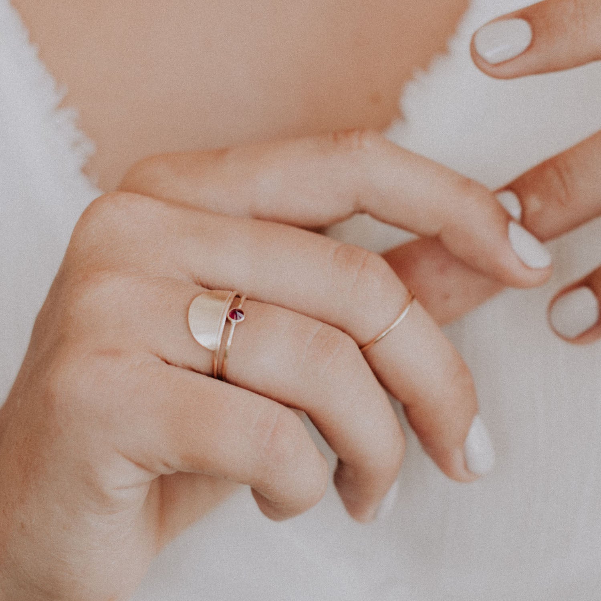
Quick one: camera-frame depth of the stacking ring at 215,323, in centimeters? 18.0
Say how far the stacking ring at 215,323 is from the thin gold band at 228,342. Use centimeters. 0.5
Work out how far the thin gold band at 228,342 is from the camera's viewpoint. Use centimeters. 18.2
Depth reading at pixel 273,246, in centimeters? 19.2
